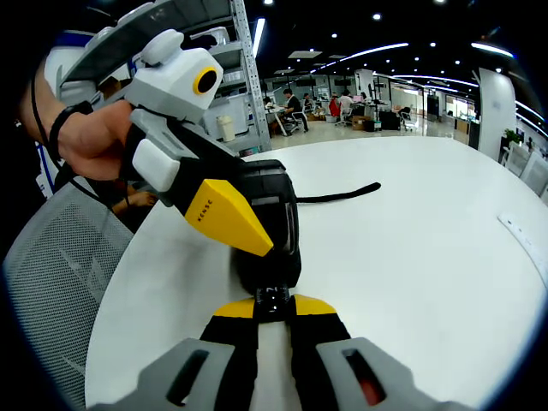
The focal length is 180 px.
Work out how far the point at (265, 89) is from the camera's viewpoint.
The z-distance from the camera to the point at (265, 89) is 489.8 cm.
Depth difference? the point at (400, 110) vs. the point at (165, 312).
The point at (400, 110) sits deeper in the scene than the point at (165, 312), by 352.8 cm.
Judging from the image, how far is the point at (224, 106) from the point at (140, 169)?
The distance separating the point at (224, 106) and the point at (140, 169) is roughly 107.6 cm.
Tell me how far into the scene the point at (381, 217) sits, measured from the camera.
In this image, the depth of the point at (381, 217) is roughly 18.2 cm.
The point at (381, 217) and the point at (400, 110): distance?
The vector from the point at (381, 217) to the point at (400, 110) has a length of 563.3 cm.
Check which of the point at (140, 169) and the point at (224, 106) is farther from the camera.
In terms of distance to the camera, between the point at (140, 169) and the point at (224, 106) the larger belongs to the point at (224, 106).
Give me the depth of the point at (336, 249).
From the viewpoint of this photo, the point at (336, 249) is 15.8 cm away.
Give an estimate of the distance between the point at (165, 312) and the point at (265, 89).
The 3D distance between the point at (165, 312) and the point at (265, 89) comes to 624.6 cm.
